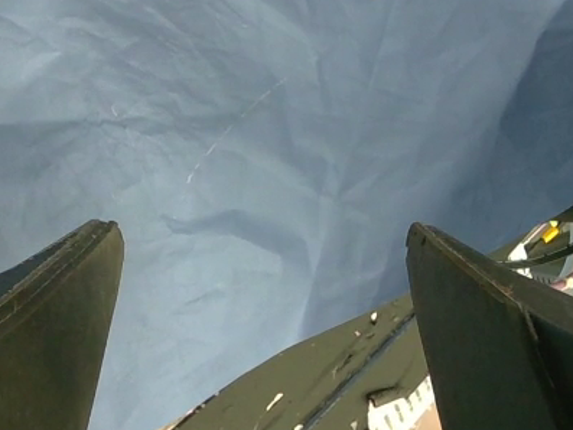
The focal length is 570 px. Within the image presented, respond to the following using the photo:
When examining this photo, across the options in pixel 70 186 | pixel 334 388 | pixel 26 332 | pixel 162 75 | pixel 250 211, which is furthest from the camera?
pixel 334 388

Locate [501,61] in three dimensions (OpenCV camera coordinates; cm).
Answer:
(16.5, -11.8, 42.8)

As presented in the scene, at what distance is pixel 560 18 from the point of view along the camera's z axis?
423 mm

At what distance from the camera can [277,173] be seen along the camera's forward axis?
1.078 feet

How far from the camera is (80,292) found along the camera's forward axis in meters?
0.12

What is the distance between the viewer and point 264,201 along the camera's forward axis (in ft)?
1.06

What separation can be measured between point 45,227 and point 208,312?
0.321ft

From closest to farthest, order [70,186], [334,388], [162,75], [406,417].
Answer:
1. [70,186]
2. [162,75]
3. [334,388]
4. [406,417]

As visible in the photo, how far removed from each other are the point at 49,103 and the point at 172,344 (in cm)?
13.5

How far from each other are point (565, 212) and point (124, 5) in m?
0.35

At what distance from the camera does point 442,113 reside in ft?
1.34

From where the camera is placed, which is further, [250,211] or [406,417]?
[406,417]

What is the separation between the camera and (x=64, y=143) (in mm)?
257

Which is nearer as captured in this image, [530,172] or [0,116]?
[0,116]

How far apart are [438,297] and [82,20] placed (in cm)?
21.3

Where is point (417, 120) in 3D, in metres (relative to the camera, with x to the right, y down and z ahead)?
(0.092, -0.066, 0.394)

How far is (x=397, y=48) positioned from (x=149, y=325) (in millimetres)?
238

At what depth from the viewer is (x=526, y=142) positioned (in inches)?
15.41

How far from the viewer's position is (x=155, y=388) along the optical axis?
295mm

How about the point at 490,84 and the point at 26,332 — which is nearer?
the point at 26,332

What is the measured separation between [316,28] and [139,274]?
17.7 cm

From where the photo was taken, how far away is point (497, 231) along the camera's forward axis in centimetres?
36.8

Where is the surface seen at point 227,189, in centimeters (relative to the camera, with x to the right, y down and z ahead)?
(-3.2, -1.4, 31.0)
